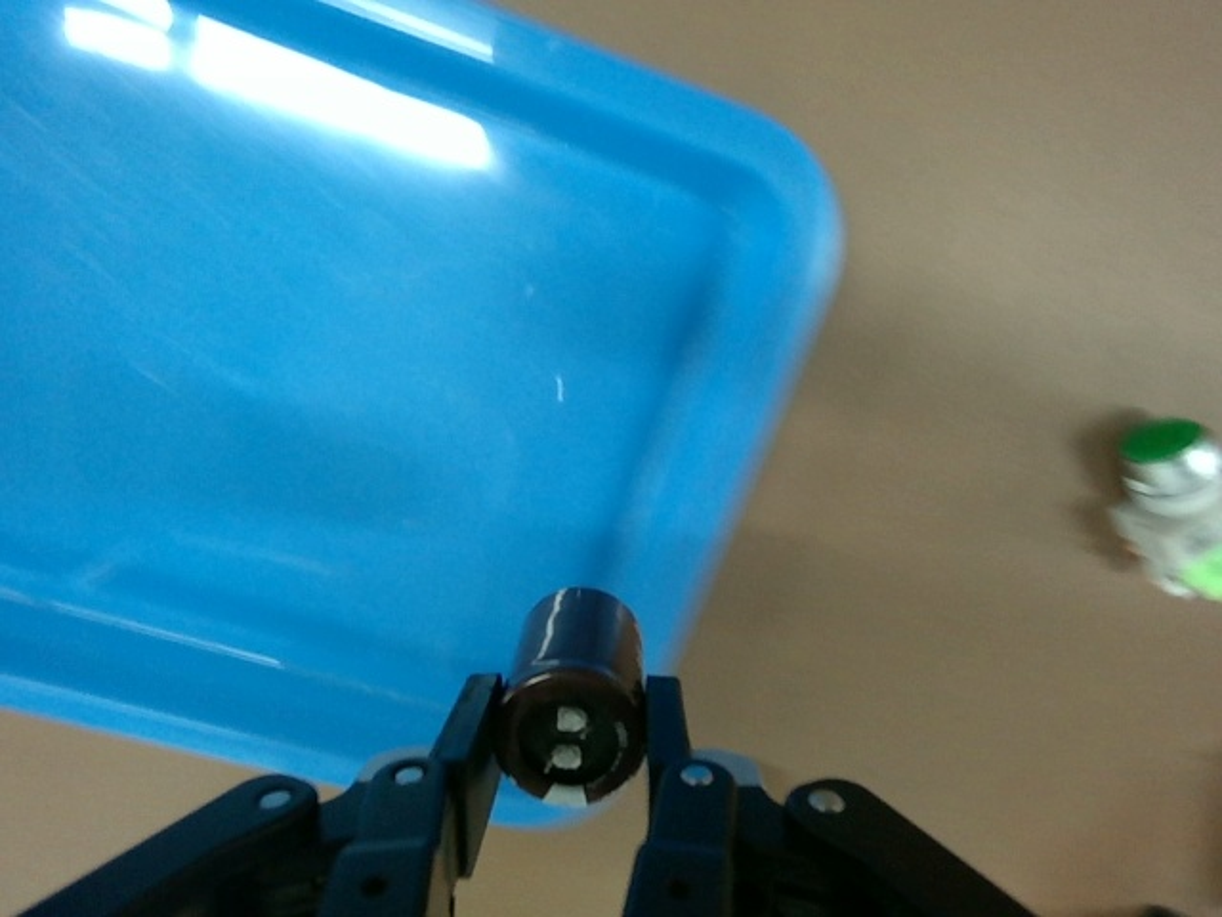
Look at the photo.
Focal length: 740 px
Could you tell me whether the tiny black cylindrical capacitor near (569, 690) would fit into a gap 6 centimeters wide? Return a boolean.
true
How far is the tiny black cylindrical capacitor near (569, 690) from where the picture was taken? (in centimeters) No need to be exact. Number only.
14
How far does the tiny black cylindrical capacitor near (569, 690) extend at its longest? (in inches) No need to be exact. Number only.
2
